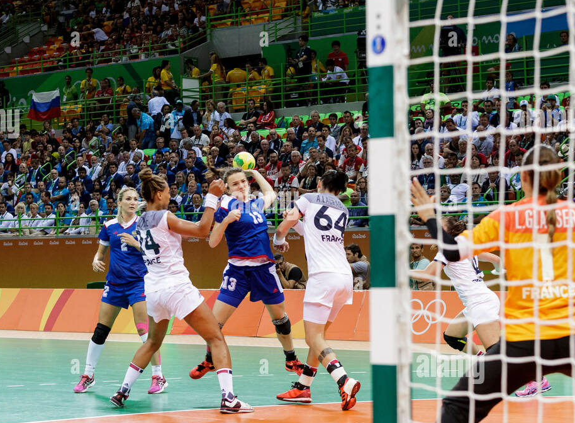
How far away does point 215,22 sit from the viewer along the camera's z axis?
1184 inches

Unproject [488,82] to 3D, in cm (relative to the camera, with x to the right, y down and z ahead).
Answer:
(473, -304, 2116)

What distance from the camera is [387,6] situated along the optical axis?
14.5 ft

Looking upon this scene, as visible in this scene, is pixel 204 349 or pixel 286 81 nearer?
pixel 204 349

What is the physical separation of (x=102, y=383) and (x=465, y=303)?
480 centimetres

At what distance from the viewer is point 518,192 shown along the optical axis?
17.9 m

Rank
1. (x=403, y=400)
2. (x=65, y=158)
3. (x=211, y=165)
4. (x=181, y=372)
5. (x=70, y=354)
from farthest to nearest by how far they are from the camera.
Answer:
(x=65, y=158) → (x=211, y=165) → (x=70, y=354) → (x=181, y=372) → (x=403, y=400)

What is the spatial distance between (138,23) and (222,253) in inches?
537

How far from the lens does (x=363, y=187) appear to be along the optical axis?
1889 cm

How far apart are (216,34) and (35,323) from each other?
45.6 feet

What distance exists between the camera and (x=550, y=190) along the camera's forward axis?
5268 millimetres

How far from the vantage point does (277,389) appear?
34.5 ft

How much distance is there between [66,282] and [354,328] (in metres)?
10.6

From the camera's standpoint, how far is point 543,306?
5.13 metres

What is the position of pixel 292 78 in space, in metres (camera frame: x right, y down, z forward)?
(0.13, -3.79, 25.61)

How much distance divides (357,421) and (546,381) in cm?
283

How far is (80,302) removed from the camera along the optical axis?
1860cm

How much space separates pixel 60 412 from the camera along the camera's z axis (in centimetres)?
881

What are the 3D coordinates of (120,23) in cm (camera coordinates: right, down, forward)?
(-605, -680, 3225)

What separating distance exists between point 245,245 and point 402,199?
537cm

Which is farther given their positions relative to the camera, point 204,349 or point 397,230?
point 204,349

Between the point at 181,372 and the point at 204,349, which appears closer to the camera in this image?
the point at 181,372

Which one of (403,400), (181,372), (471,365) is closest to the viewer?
(403,400)
